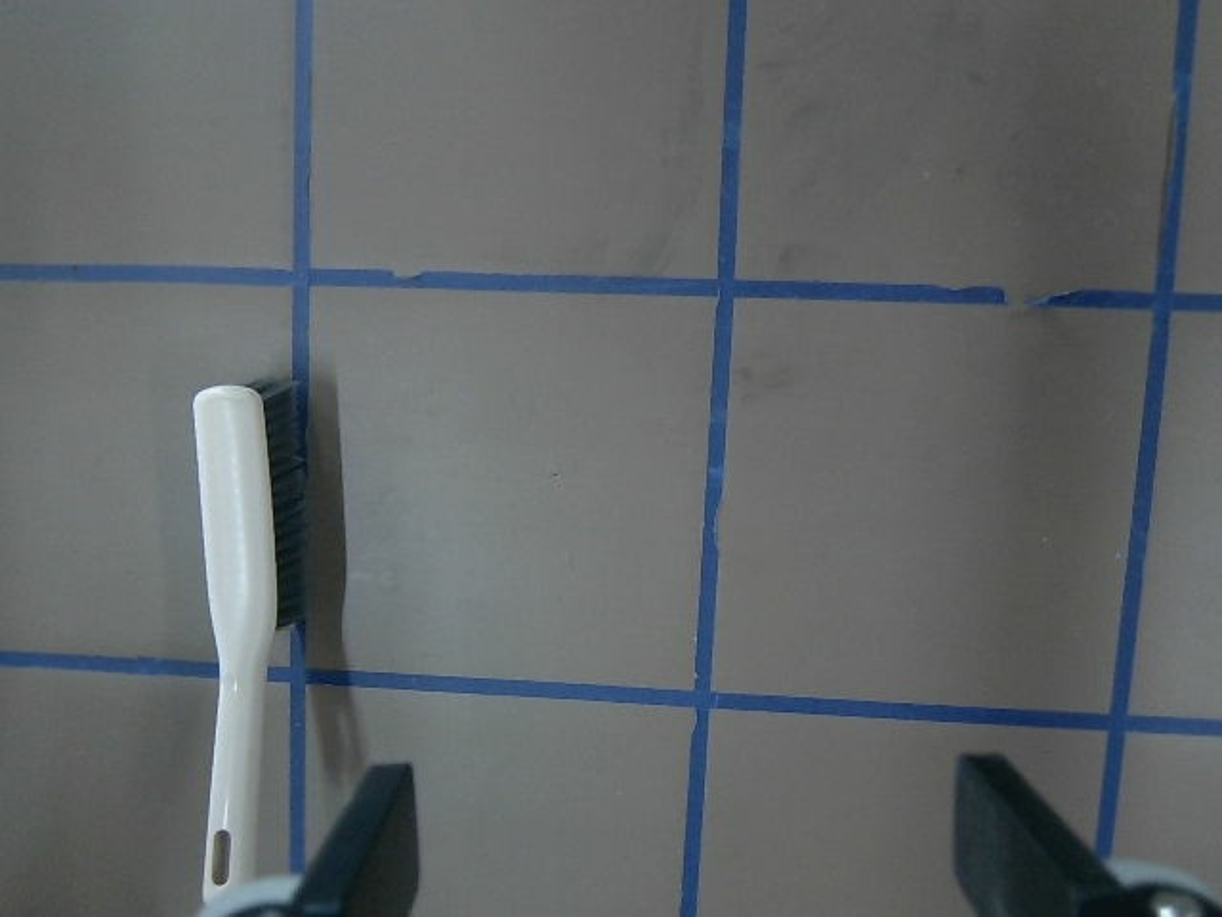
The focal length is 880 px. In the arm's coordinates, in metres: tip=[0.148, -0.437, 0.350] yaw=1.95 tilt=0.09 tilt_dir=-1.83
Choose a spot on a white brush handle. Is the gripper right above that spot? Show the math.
White brush handle: at (231, 438)
Spot straight below the gripper: (682, 533)
Gap right in the picture ≈ -0.239 m
Gap up in the picture ≈ 0.061 m
Picture right, in the arm's axes = (cos(yaw), sin(yaw)) = (cos(1.95), sin(1.95)) = (-0.370, 0.929)
Picture up, in the arm's axes = (-sin(yaw), cos(yaw)) = (-0.929, -0.370)
Move = gap right · picture right + gap up · picture up = -0.239 · (-0.370, 0.929) + 0.061 · (-0.929, -0.370) = (0.032, -0.245) m
New position = tip + move = (0.148, -0.437) + (0.032, -0.245) = (0.180, -0.682) m
Length of the move = √(0.032² + (-0.245)²) = 0.247 m
Lined up (within 0.02 m)? 0.247 ≥ 0.02, so no
